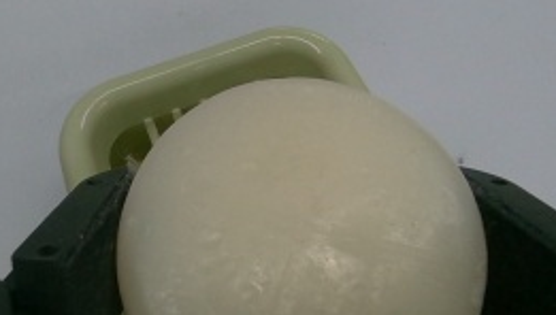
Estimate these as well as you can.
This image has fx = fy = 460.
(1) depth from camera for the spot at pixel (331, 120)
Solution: 8.2 cm
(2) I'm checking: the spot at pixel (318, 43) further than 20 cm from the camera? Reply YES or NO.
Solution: NO
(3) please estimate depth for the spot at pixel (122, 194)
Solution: 8.5 cm
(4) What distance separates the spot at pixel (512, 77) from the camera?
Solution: 17.3 cm
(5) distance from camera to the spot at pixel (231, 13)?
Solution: 18.0 cm
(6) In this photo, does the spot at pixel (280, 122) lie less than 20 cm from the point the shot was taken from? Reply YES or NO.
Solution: YES
